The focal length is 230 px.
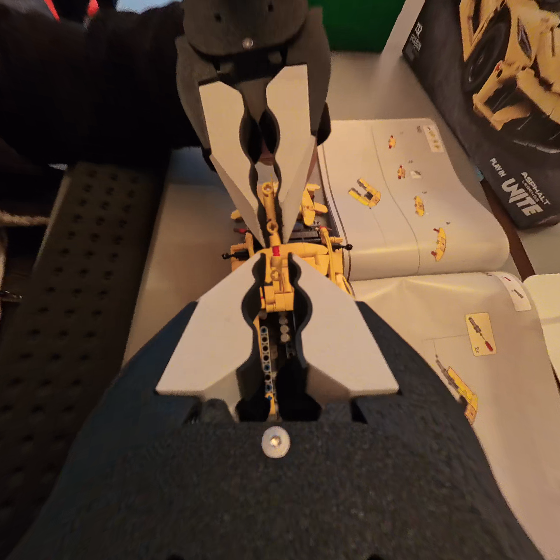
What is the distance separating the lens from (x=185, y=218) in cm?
30.2

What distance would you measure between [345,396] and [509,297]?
0.295m

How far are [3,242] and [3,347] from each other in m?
0.162

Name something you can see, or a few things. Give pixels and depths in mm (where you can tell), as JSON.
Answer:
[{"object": "yellow beam", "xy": [268, 206], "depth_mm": 147}, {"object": "red pin", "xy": [275, 250], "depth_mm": 148}, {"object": "partly built yellow car", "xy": [306, 253]}, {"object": "open instruction booklet", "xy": [394, 212], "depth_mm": 293}]

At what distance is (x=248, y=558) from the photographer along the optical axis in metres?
0.036

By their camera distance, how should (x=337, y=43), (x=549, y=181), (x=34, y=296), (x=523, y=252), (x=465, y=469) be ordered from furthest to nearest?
(x=337, y=43), (x=523, y=252), (x=549, y=181), (x=34, y=296), (x=465, y=469)

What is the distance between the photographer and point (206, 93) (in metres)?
0.140

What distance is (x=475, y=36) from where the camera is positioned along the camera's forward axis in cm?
31.1

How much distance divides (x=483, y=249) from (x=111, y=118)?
0.447 meters

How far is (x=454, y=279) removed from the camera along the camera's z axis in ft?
0.870

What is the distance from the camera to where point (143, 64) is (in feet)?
0.760

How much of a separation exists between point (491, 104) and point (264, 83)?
1.122 ft

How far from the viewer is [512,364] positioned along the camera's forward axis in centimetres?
24.2

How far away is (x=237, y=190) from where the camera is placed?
0.140 metres

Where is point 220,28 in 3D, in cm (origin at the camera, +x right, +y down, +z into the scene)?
(-3.4, -14.4, 13.5)

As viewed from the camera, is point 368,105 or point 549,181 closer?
point 549,181

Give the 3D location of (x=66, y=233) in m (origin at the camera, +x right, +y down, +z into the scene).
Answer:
(-0.235, -0.051, 0.258)

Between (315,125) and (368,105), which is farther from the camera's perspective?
(368,105)
